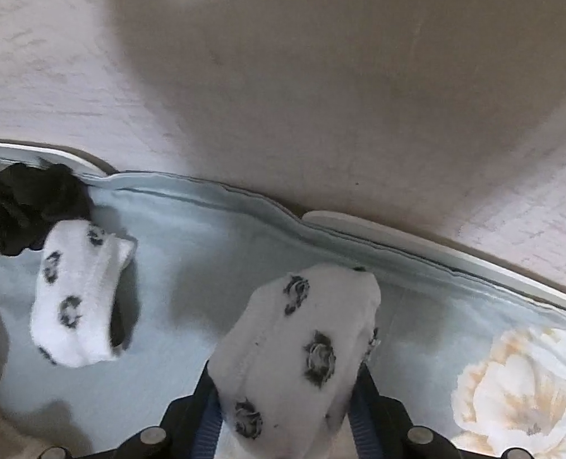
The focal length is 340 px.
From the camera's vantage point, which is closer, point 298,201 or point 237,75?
point 237,75

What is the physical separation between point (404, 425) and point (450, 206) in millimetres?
60

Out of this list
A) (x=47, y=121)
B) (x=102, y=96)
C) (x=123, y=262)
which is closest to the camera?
(x=102, y=96)

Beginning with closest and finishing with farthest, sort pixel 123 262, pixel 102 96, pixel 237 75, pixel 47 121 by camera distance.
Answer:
pixel 237 75 < pixel 102 96 < pixel 47 121 < pixel 123 262

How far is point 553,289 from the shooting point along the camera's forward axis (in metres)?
0.093

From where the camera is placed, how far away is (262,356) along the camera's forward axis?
0.316ft

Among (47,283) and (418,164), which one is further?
(47,283)

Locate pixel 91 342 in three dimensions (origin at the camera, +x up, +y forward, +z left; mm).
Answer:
(-44, 120, 80)

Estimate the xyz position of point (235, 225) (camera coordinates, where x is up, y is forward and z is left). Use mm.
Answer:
(2, 152, 21)

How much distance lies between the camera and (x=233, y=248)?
15.1cm

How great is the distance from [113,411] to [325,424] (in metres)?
0.113

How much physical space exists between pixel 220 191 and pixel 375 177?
0.234ft

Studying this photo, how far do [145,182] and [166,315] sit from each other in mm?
64

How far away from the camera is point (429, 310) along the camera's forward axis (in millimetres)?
134

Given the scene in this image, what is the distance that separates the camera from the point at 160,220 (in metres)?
0.159

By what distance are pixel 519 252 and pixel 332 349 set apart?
6.9 cm

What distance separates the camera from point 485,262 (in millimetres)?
100

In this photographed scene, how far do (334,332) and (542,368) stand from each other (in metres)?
0.115

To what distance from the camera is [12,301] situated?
0.527 feet

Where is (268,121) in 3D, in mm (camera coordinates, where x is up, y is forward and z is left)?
(27, 82, 4)

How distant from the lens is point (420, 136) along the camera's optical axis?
0.066 meters

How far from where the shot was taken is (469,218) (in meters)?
0.089
